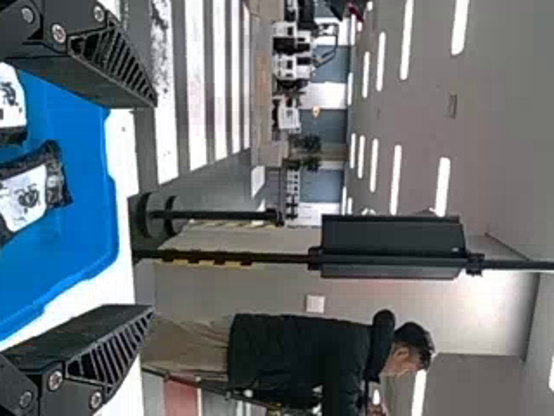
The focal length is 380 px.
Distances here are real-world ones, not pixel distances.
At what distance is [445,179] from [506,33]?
169.7 centimetres

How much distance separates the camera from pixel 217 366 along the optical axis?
1.648 metres

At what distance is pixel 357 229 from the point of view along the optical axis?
1.887 metres

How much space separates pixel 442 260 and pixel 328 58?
22.901 feet

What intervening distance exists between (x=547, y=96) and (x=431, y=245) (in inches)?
62.68

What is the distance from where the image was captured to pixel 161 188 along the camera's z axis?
2.849 meters

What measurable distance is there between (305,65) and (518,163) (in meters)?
5.559

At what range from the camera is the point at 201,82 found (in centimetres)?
375.6

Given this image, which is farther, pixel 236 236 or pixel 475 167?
pixel 475 167

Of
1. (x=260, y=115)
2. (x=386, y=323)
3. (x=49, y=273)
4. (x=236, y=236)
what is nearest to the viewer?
(x=49, y=273)

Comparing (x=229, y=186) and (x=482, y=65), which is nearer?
(x=482, y=65)

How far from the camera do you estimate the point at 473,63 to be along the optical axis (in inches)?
144.06

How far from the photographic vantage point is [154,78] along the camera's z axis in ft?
8.753

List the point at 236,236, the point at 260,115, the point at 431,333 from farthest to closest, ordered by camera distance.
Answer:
the point at 260,115 > the point at 236,236 > the point at 431,333

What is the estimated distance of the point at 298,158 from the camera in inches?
317.37

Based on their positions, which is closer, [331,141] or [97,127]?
[97,127]

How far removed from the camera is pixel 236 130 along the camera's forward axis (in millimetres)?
5385

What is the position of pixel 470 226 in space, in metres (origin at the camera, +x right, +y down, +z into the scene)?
(1.926, 0.183, 3.661)

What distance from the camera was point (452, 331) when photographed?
265.0 cm

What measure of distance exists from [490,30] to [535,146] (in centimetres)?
138.7

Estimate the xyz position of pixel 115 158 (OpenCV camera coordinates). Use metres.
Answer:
(-0.297, -0.091, 0.696)

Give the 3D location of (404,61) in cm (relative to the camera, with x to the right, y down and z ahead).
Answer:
(221.3, -254.6, 640.4)

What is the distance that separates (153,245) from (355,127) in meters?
5.790
